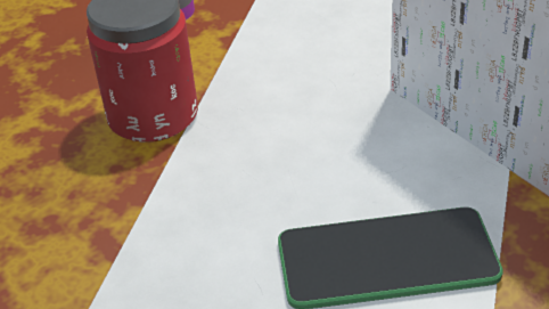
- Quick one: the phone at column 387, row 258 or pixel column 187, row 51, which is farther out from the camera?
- pixel column 187, row 51
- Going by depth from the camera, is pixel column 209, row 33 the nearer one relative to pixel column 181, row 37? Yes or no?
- no
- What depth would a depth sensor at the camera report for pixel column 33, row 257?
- 67.5 cm
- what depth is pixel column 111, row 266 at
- 66.3 cm
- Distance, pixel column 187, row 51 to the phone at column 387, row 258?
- 24.0 cm
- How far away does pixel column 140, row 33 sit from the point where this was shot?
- 69.1 cm
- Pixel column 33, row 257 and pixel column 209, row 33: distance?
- 31.5 cm
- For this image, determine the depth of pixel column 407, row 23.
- 73.6 cm
